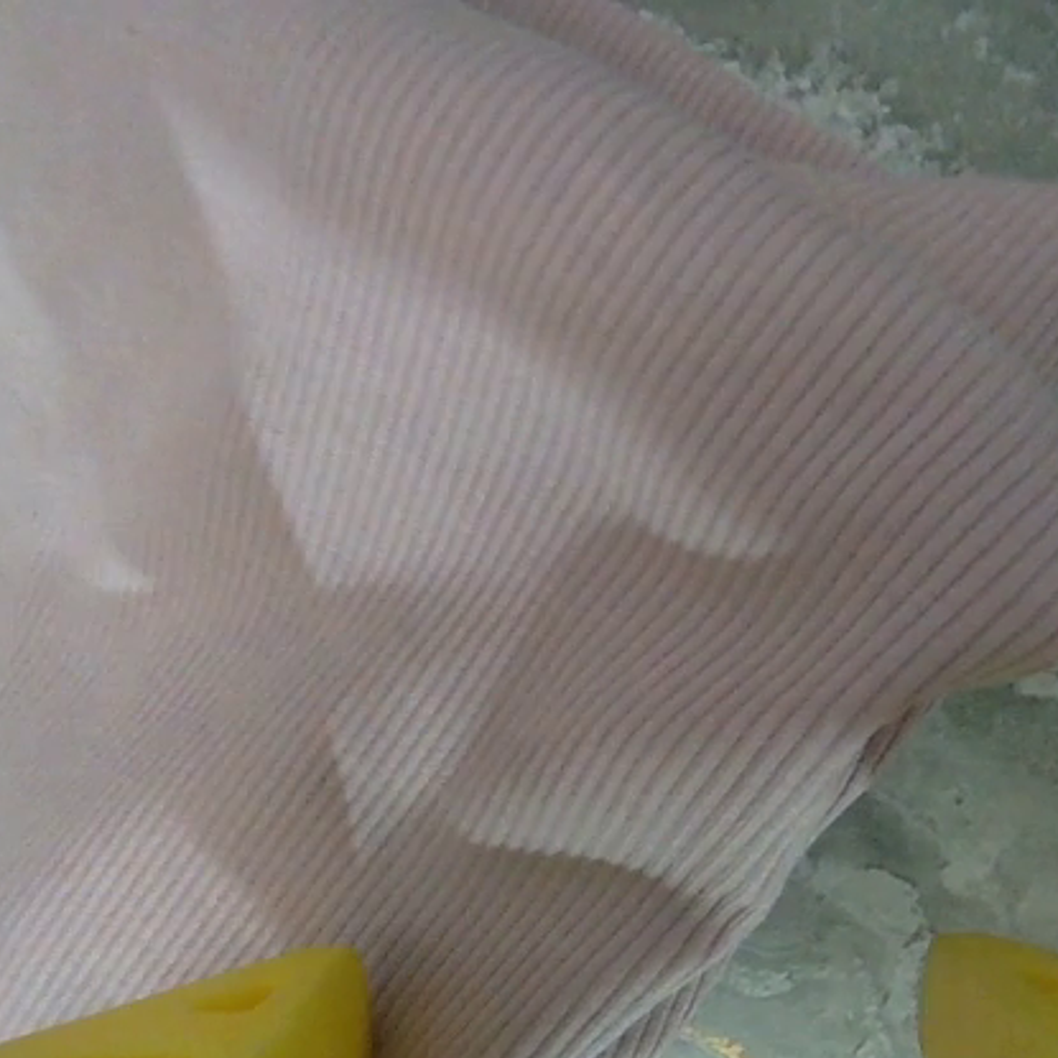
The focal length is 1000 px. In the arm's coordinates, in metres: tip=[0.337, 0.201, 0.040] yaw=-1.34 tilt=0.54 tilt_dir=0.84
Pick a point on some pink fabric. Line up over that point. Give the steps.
Pink fabric: pixel (424, 470)
Going straight down, the gripper lands at: (646, 989)
Offset right in the picture ~ -0.021 m
Offset up in the picture ~ 0.050 m
Picture right, in the arm's axes = (cos(yaw), sin(yaw)) = (cos(-1.34), sin(-1.34)) = (0.229, -0.973)
Picture up, in the arm's axes = (-sin(yaw), cos(yaw)) = (0.973, 0.229)
Move = offset right * picture right + offset up * picture up = -0.021 * (0.229, -0.973) + 0.050 * (0.973, 0.229) = (0.044, 0.032) m
Target = tip + move = (0.337, 0.201) + (0.044, 0.032) = (0.381, 0.233) m
Length of the move = sqrt(0.044**2 + 0.032**2) = 0.054 m
Lined up before moving (within 0.02 m)? 0.054 >= 0.02, so no
